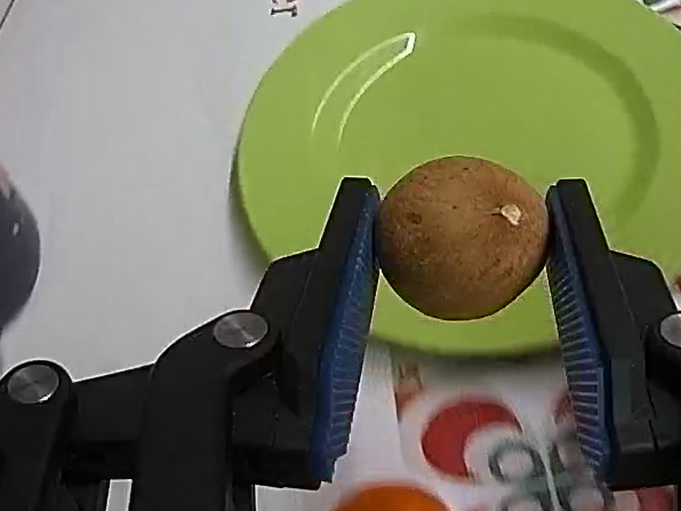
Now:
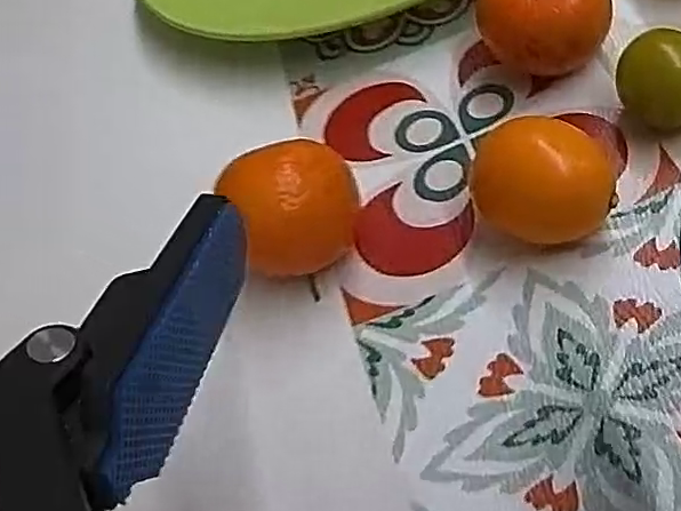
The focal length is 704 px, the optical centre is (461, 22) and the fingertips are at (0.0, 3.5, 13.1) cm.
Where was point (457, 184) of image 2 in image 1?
out of view
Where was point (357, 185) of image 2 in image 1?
[448, 509]
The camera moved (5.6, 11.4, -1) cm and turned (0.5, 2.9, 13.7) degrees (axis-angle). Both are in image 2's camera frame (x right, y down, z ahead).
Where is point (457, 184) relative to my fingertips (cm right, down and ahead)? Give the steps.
In image 1: out of view, so can't triangulate
Depth by eye ≈ 20.2 cm
Right of the camera = (x - centre x) * depth / focal length = (457 - 461) * 20.2 / 704 = -0.1 cm
Down from the camera = (y - centre y) * depth / focal length = (184 - 22) * 20.2 / 704 = 4.6 cm
From the fingertips = (right, down, depth) - fingertips = (-0.1, 4.6, 20.2) - (0.0, 3.5, 13.1) = (-0.1, 1.1, 7.1) cm
If I closed now, would that point be between the fingertips? no
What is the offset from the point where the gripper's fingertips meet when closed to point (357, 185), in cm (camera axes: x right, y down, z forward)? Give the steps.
In image 1: (448, 509)
Lens distortion: too large to triangulate
Depth by eye ≈ 19.0 cm
Right of the camera = (x - centre x) * depth / focal length = (357 - 461) * 19.0 / 704 = -2.8 cm
Down from the camera = (y - centre y) * depth / focal length = (185 - 22) * 19.0 / 704 = 4.4 cm
From the fingertips = (right, down, depth) - fingertips = (-2.8, 4.4, 19.0) - (0.0, 3.5, 13.1) = (-2.8, 0.9, 5.9) cm
If I closed now, would that point be between the fingertips? no
